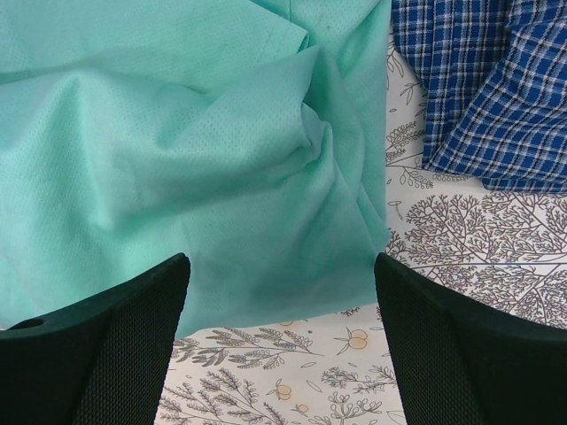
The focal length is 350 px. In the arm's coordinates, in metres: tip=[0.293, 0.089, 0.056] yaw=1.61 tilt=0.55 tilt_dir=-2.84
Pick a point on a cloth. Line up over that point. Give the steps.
Cloth: pixel (209, 130)
Spot straight below the gripper: (281, 258)
Error right in the picture ≈ -0.023 m
Error up in the picture ≈ 0.056 m
Picture right, in the arm's axes = (cos(yaw), sin(yaw)) = (cos(1.61), sin(1.61)) = (-0.039, 0.999)
Picture up, in the arm's axes = (-sin(yaw), cos(yaw)) = (-0.999, -0.039)
Move = error right · picture right + error up · picture up = -0.023 · (-0.039, 0.999) + 0.056 · (-0.999, -0.039) = (-0.055, -0.025) m
Goal = tip + move = (0.293, 0.089) + (-0.055, -0.025) = (0.238, 0.064) m
Length of the move = √((-0.055)² + (-0.025)²) = 0.060 m
Lined up before moving (within 0.02 m)? 0.060 ≥ 0.02, so no
